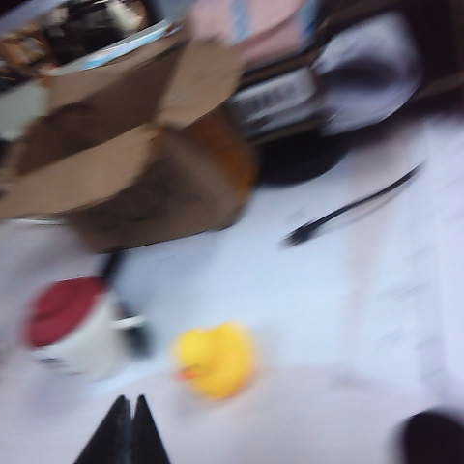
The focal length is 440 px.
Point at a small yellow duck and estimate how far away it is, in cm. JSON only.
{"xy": [217, 361], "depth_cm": 26.3}
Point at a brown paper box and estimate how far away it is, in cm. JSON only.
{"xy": [142, 169], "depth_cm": 32.3}
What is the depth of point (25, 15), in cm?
54.0
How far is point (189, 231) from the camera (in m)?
0.445
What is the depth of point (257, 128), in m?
0.466
